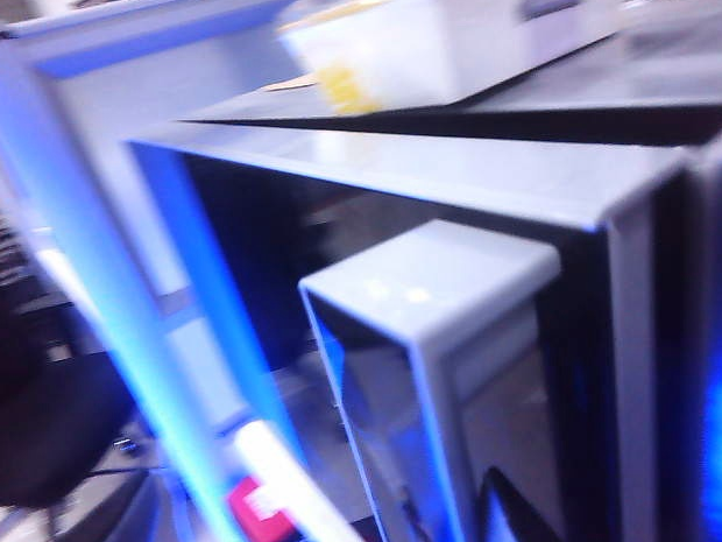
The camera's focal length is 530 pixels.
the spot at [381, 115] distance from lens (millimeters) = 182
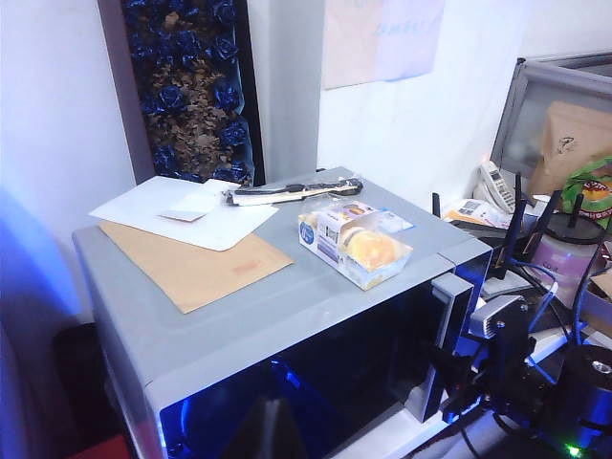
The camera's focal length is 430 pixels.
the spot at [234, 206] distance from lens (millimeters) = 623
